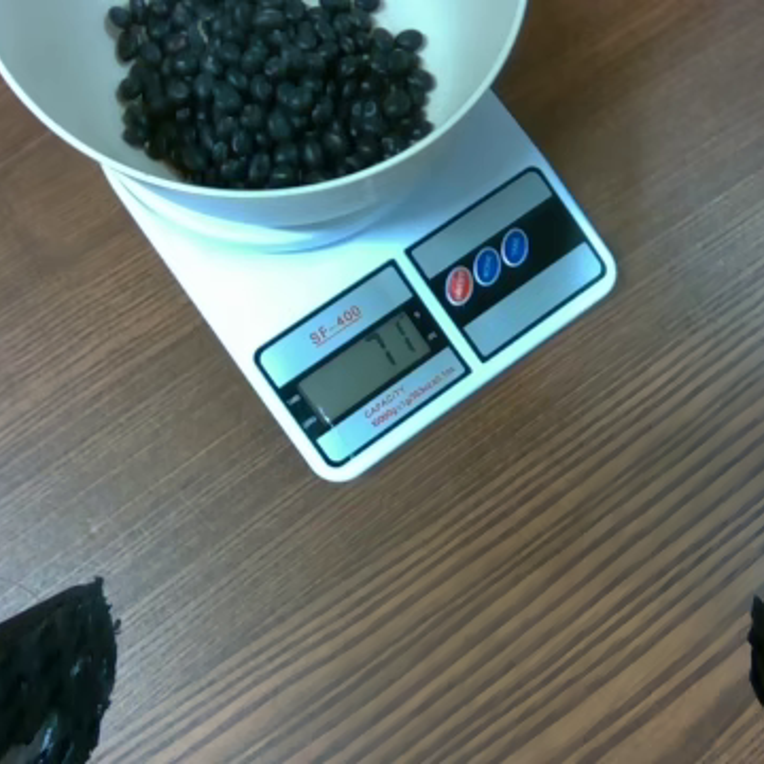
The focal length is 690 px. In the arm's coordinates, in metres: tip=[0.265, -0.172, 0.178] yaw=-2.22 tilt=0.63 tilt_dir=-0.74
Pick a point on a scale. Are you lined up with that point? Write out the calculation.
Scale: at (370, 325)
Where the gripper would land if lowered vertically: (415, 545)
Error right in the picture ≈ -0.020 m
Error up in the picture ≈ 0.086 m
Picture right, in the arm's axes = (cos(yaw), sin(yaw)) = (cos(-2.22), sin(-2.22)) = (-0.605, -0.797)
Picture up, in the arm's axes = (-sin(yaw), cos(yaw)) = (0.797, -0.605)
Move = error right * picture right + error up * picture up = -0.020 * (-0.605, -0.797) + 0.086 * (0.797, -0.605) = (0.081, -0.036) m
New position = tip + move = (0.265, -0.172) + (0.081, -0.036) = (0.346, -0.208) m
Distance to move = sqrt(0.081^2 + (-0.036)^2) = 0.089 m
Lined up (within 0.02 m)? 0.089 >= 0.02, so no
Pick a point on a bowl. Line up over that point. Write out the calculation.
Bowl: at (45, 35)
Where the gripper would land if lowered vertically: (415, 545)
Error right in the picture ≈ -0.123 m
Error up in the picture ≈ 0.164 m
Picture right, in the arm's axes = (cos(yaw), sin(yaw)) = (cos(-2.22), sin(-2.22)) = (-0.605, -0.797)
Picture up, in the arm's axes = (-sin(yaw), cos(yaw)) = (0.797, -0.605)
Move = error right * picture right + error up * picture up = -0.123 * (-0.605, -0.797) + 0.164 * (0.797, -0.605) = (0.205, -0.001) m
New position = tip + move = (0.265, -0.172) + (0.205, -0.001) = (0.470, -0.173) m
Distance to move = sqrt(0.205^2 + (-0.001)^2) = 0.205 m
Lined up before the move (within 0.02 m)? 0.205 >= 0.02, so no
